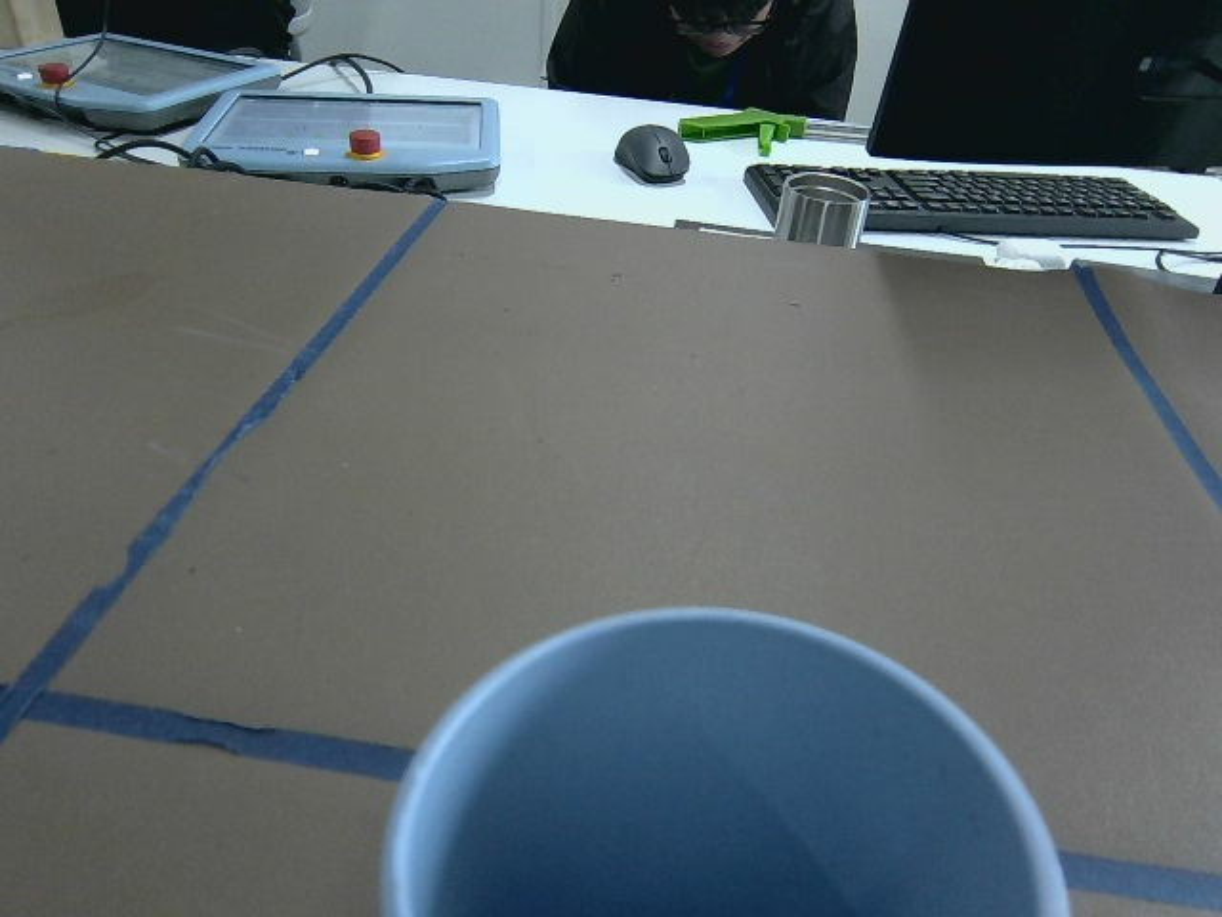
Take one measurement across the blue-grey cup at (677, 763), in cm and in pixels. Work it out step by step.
True span ~ 8.3 cm
Endpoints: (413, 763), (1007, 763)
Span in pixels = 1007 - 413 = 594 px
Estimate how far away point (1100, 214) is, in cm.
88.6
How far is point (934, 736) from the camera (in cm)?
13.1
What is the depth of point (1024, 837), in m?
0.115
